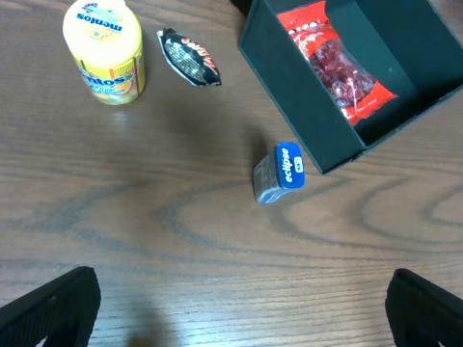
To fit around the black snack packet, the fingers should spread 3.8 cm.
Lengthwise, the black snack packet comes in at around 8.0 cm.
From the camera's viewpoint, the farther of the black snack packet and the lid at x=101, y=29 is the black snack packet.
